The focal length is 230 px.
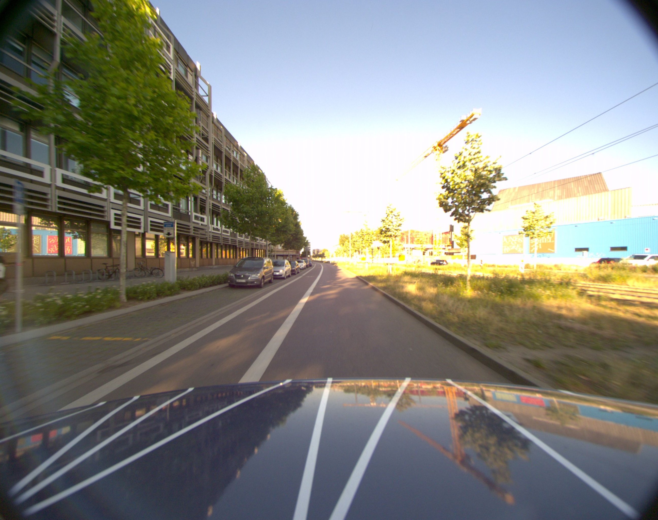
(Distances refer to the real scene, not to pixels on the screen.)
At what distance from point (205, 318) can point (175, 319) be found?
79 cm

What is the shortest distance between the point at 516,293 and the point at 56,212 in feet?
63.7

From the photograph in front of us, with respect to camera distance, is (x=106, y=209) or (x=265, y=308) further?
(x=106, y=209)

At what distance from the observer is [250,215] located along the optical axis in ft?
54.3

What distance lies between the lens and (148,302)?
312 inches

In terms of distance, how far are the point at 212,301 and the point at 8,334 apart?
4941mm

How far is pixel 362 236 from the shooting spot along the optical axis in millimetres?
29291

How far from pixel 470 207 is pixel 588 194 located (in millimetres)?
76854

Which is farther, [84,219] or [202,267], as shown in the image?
[202,267]

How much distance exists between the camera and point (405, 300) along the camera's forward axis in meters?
8.34

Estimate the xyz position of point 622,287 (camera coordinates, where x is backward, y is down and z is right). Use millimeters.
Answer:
(-11452, 1237, 14492)

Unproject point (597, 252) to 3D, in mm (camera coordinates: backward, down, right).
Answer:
(-42059, -1813, 48680)

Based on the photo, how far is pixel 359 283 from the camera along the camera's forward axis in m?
15.1

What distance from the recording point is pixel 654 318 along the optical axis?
5.67m

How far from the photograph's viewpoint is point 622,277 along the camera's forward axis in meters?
11.7

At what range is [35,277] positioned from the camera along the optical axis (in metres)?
10.7

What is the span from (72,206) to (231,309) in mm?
10778

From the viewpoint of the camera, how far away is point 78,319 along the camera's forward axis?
5.83 metres

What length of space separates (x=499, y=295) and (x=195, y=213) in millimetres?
23405

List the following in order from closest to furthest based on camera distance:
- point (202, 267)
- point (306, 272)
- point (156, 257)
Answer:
point (156, 257)
point (202, 267)
point (306, 272)

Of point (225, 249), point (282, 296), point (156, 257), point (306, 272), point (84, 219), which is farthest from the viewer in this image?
point (225, 249)

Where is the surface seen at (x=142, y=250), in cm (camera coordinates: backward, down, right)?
(-1680, -84, -1368)

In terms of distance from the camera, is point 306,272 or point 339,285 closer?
point 339,285
